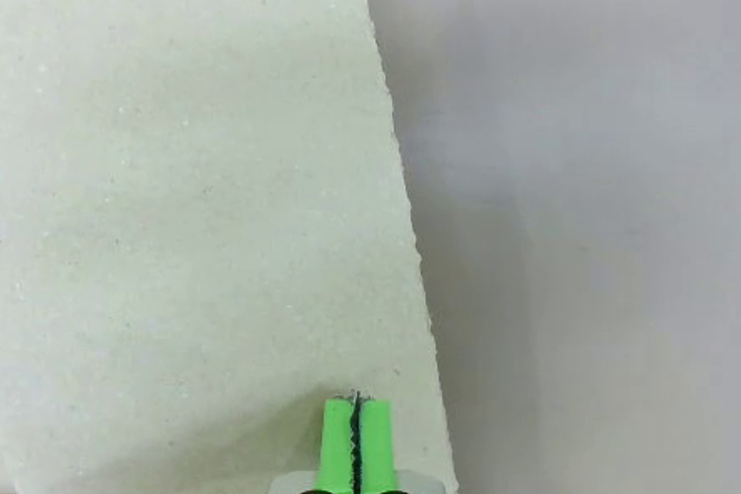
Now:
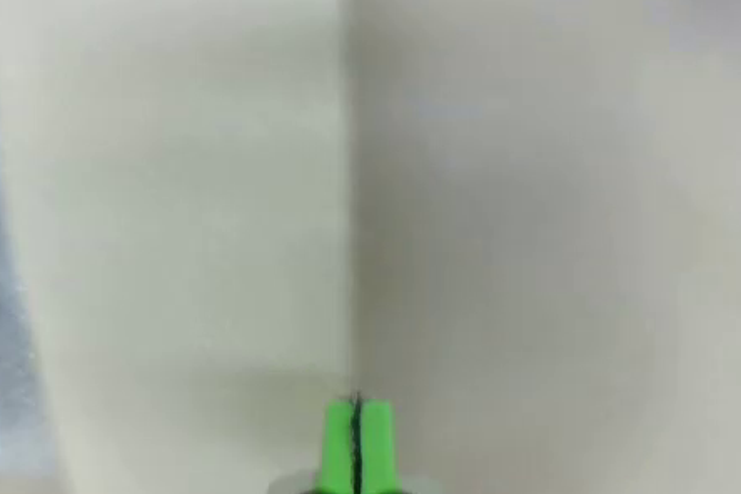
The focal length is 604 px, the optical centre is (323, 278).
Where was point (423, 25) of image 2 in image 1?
[521, 32]
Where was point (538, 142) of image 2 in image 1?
[684, 172]
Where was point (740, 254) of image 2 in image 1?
out of view
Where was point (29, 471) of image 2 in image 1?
out of view
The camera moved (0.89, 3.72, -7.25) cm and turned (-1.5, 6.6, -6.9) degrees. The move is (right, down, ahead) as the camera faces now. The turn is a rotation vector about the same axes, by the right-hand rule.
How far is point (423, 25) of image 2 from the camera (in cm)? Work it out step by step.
Same point in image 1: (521, 32)
Lens distortion: too large to triangulate
Estimated depth ≈ 26.5 cm
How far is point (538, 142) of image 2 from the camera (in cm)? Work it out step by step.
Same point in image 1: (684, 172)
Lens distortion: too large to triangulate
Estimated depth ≈ 27.9 cm
